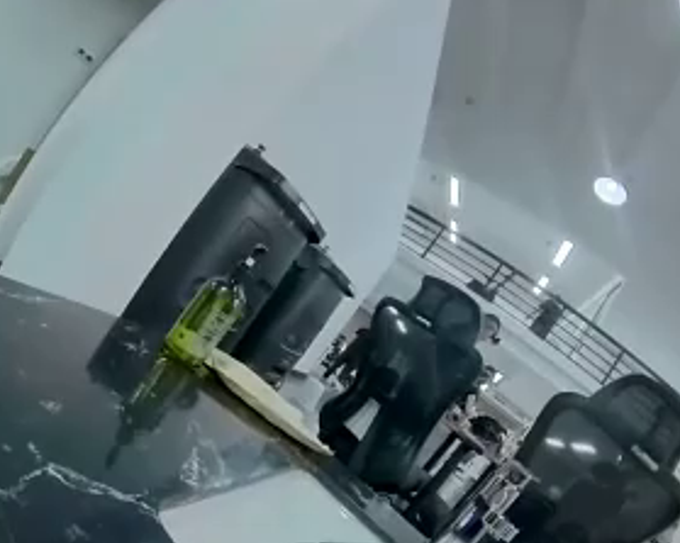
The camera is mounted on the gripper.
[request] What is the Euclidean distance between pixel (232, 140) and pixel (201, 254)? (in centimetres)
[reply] 44.4 centimetres
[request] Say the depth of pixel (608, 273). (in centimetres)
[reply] 597.1 centimetres
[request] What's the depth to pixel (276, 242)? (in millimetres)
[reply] 1403 millimetres
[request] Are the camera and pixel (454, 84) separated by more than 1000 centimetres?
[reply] No
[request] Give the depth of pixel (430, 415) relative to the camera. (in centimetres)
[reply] 122.9 centimetres
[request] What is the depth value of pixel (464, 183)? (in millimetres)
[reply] 6954 millimetres
